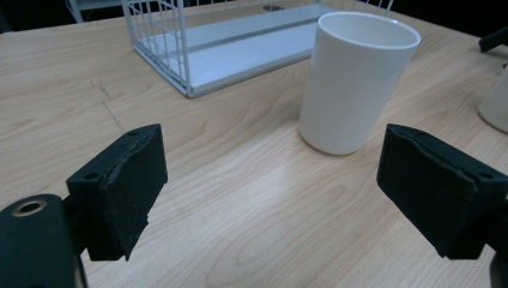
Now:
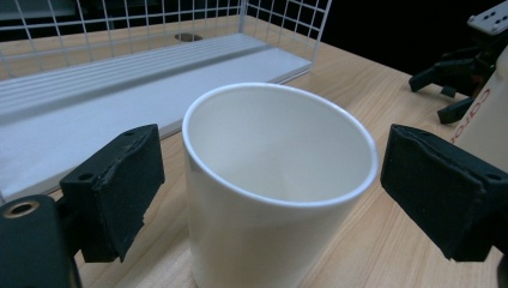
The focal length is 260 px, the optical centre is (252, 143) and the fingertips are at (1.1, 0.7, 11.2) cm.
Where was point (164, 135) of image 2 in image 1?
[271, 67]
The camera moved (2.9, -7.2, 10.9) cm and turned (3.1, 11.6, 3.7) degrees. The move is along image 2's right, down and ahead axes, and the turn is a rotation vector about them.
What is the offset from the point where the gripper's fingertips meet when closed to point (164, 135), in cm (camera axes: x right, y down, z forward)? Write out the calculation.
Same point in image 1: (271, 67)
Lens distortion: small
Corrected for the turn = (271, 67) rotated by (-3.1, -11.6, -3.7) degrees = (214, 82)
Disparity in y = 82 - 135 = -53 px
Pixels from centre = 82 - 143 = -61 px
Depth = (focal length * move down - pixels from centre * move ahead) / disparity = (260 * (-7.2) - (-61) * 10.9) / (-53) = (-1872 - (-664.9)) / (-53) = -1207.1 / (-53) = 22.8 cm
Right of the camera = (x - centre x) * depth / focal length = (164 - 252) * 22.8 / 260 = -7.7 cm
Down from the camera = (y - centre y) * depth / focal length = (135 - 143) * 22.8 / 260 = -0.7 cm
Offset = (right, down, depth) - fingertips = (-7.7, -0.7, 22.8) - (1.1, 0.7, 11.2) = (-8.8, -1.4, 11.6) cm
Between the fingers? no
